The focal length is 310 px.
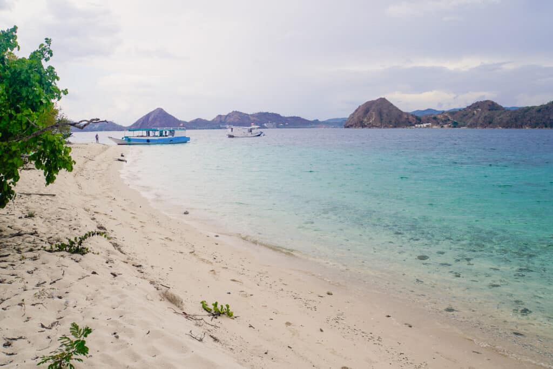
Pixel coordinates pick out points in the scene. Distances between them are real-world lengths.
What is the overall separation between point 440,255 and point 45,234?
10.8 m

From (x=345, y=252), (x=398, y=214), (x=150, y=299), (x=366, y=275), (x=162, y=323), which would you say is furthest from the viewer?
(x=398, y=214)

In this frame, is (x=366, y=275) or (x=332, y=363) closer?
(x=332, y=363)

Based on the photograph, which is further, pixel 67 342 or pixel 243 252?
pixel 243 252

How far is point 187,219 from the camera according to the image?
43.7 feet

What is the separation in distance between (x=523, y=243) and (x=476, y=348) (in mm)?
7998

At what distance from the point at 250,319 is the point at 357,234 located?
7.55 metres

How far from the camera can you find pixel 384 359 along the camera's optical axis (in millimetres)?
4906

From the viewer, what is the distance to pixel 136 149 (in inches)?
2304

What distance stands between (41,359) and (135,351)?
0.85m

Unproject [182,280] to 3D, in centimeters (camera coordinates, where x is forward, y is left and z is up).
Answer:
(623, 187, -191)

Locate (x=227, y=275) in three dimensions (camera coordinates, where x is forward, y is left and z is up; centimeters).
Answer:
(724, 114, -211)

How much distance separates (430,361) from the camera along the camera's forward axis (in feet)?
16.5

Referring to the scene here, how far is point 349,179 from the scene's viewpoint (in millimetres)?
26094

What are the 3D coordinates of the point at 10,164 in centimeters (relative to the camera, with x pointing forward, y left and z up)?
(480, 408, 31)

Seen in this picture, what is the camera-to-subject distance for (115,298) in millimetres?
4531

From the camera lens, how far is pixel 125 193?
55.8 feet

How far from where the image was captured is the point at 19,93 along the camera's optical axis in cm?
541

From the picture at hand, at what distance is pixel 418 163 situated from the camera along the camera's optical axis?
37.2 m

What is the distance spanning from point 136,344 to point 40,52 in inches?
215

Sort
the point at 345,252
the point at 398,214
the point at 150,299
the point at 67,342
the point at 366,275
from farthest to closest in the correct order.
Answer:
1. the point at 398,214
2. the point at 345,252
3. the point at 366,275
4. the point at 150,299
5. the point at 67,342

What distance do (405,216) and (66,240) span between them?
43.4 ft

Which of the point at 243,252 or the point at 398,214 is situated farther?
the point at 398,214
